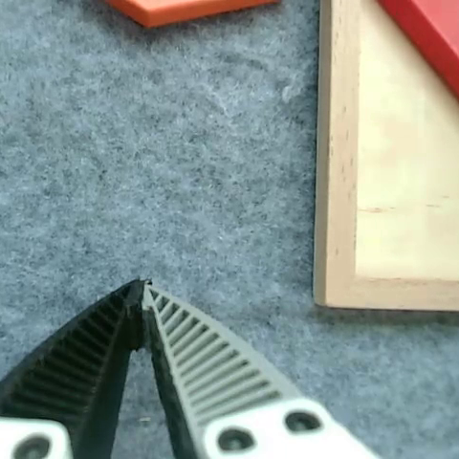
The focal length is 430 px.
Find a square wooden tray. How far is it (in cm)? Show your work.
Position in the image: (394, 210)
Endpoints: (393, 22), (393, 308)
Apparent size = 308 - 22 = 286 px
True size ≈ 9.1 cm
Depth = focal length × true size / apparent size = 430 × 9.1 / 286 = 13.7 cm
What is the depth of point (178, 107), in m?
0.13
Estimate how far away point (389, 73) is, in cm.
13.9
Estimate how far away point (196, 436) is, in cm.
7.4
